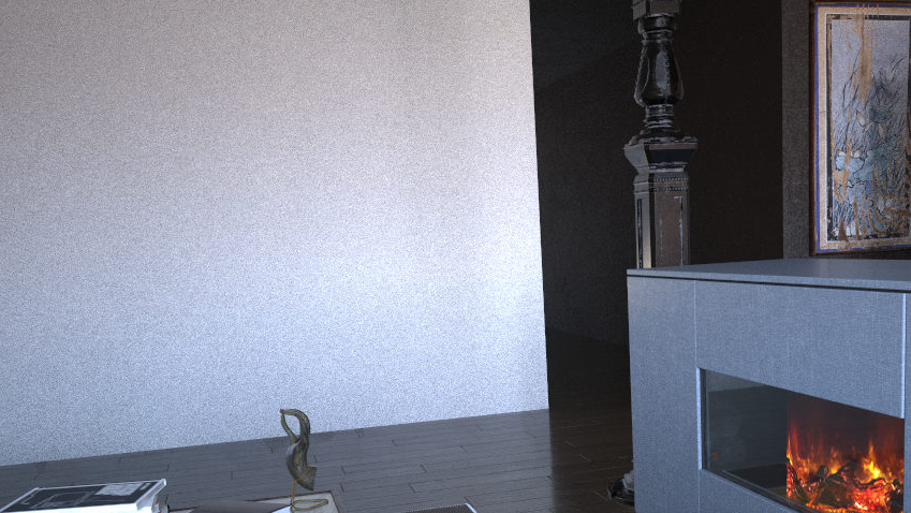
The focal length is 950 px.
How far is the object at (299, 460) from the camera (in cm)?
208.1
